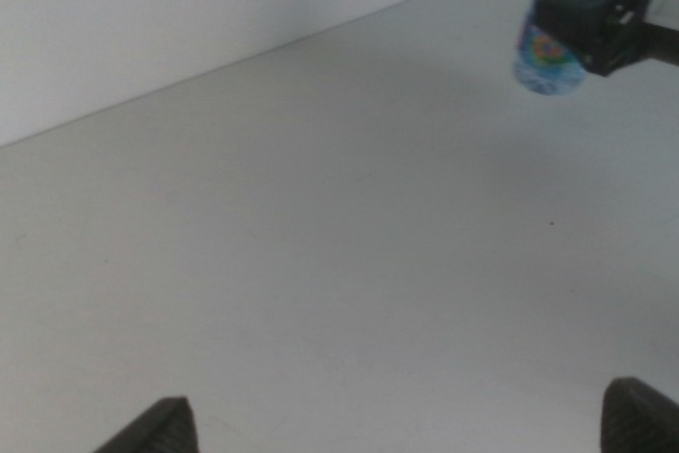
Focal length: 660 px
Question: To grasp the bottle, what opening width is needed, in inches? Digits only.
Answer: 2.1

